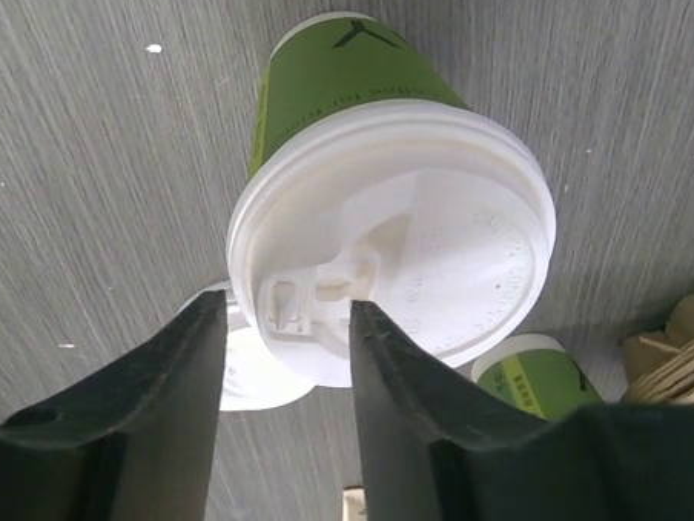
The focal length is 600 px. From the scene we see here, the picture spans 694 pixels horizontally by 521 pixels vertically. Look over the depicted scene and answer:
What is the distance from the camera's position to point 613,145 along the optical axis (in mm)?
293

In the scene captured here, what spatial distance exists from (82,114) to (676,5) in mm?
248

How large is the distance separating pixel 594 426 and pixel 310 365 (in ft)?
0.453

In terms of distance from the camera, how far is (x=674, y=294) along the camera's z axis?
377mm

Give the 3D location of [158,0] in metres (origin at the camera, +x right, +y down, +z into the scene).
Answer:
(-0.070, -0.097, 0.215)

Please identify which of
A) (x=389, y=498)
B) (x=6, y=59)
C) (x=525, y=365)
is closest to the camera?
(x=389, y=498)

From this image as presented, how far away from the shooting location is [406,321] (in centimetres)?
17.0

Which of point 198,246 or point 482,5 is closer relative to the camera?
point 482,5

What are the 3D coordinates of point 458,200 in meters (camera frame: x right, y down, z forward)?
(0.026, -0.014, 0.147)

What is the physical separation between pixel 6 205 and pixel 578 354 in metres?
0.347

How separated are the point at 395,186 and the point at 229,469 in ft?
1.184

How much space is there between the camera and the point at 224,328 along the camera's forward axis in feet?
0.469

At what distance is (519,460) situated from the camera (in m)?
0.046

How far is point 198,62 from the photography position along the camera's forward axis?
0.764 ft

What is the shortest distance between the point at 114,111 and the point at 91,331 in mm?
139

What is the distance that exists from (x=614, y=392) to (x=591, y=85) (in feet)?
0.834

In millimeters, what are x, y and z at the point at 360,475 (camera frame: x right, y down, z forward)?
(9, 166, 474)

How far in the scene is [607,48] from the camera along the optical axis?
0.847ft

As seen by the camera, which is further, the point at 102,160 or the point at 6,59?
the point at 102,160

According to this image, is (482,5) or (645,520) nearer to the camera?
(645,520)

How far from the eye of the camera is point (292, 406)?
15.71 inches

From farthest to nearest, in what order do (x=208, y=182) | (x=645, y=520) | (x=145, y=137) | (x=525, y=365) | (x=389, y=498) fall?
1. (x=525, y=365)
2. (x=208, y=182)
3. (x=145, y=137)
4. (x=389, y=498)
5. (x=645, y=520)

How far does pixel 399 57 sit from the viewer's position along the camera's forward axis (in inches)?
7.33
